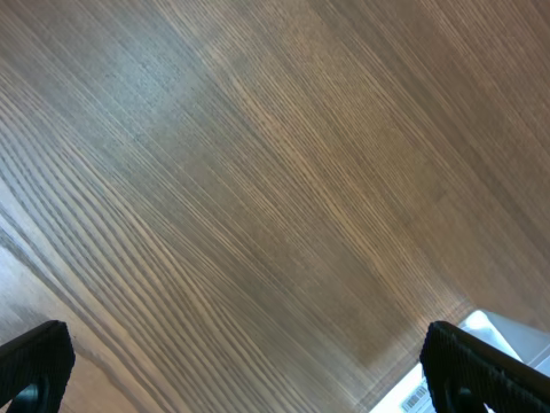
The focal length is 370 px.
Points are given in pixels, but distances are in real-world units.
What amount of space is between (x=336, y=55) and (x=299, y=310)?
0.725 ft

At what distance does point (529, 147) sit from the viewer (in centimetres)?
36.5

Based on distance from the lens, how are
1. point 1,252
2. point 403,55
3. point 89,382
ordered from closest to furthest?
1. point 1,252
2. point 89,382
3. point 403,55

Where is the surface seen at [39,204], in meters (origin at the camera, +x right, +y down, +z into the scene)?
(-0.183, -0.001, 0.276)

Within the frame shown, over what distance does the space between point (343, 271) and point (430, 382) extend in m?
0.242

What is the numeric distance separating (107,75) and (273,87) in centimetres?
13.2

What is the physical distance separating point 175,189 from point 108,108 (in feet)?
0.268

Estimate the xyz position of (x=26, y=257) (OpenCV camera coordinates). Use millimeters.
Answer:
(-194, 40, 277)

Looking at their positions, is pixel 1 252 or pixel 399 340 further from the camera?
pixel 399 340

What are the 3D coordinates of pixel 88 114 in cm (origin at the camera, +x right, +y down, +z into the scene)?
(-14.5, -7.2, 27.9)

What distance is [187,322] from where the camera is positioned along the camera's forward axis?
309mm

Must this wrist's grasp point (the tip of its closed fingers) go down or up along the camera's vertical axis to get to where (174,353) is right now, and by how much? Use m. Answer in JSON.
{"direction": "down", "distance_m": 0.091}

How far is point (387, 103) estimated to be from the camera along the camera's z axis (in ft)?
1.086

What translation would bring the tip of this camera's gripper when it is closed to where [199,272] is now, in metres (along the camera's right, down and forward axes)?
(-0.056, 0.021, 0.213)

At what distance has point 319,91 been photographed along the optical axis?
317 mm

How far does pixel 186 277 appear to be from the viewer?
0.305 metres

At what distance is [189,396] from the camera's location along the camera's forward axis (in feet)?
1.031

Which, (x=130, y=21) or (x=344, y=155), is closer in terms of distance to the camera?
(x=130, y=21)

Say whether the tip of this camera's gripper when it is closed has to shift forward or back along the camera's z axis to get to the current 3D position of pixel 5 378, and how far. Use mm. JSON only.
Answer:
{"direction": "back", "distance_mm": 27}

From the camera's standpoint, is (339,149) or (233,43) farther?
(339,149)

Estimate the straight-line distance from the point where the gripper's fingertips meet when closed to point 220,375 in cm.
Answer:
25.4

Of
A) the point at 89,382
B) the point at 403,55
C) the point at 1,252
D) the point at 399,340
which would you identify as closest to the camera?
the point at 1,252

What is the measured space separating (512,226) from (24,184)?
432mm

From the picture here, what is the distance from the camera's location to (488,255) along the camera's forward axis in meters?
0.366

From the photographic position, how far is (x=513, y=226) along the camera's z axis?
0.369m

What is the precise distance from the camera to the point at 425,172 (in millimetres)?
344

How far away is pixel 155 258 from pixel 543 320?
1.256ft
